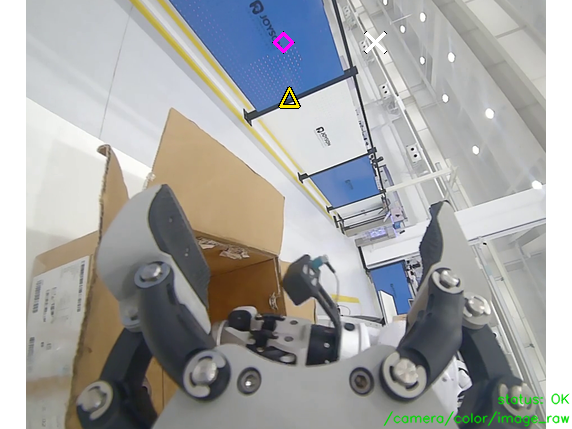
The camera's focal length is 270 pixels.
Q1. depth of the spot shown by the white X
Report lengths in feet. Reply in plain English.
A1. 23.3 feet from the camera.

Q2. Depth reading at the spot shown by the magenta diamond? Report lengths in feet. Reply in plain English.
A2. It's about 6.5 feet away.

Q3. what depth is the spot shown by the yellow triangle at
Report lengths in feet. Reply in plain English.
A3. Maybe 8.1 feet.

